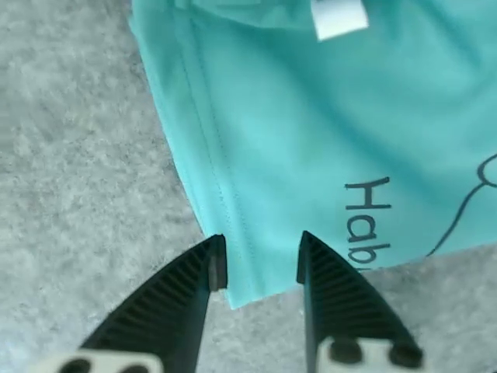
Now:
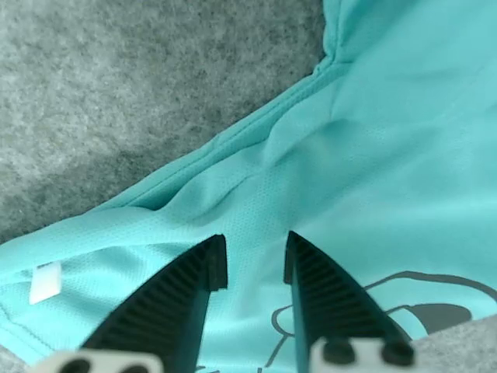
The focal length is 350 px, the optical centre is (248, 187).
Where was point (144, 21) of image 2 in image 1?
out of view
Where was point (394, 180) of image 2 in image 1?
out of view
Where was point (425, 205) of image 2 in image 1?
out of view
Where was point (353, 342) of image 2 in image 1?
on the gripper
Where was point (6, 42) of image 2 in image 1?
out of view
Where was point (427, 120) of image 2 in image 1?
out of view
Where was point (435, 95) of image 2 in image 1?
out of view
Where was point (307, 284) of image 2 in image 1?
on the gripper
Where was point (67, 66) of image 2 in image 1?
out of view
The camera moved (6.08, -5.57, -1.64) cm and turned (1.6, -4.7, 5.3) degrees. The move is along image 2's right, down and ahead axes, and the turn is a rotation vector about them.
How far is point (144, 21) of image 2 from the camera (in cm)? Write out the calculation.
Same point in image 1: out of view, so can't triangulate
Estimated depth: about 11.6 cm
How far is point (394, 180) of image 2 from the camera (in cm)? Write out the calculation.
Same point in image 1: out of view, so can't triangulate
Estimated depth: about 13.4 cm
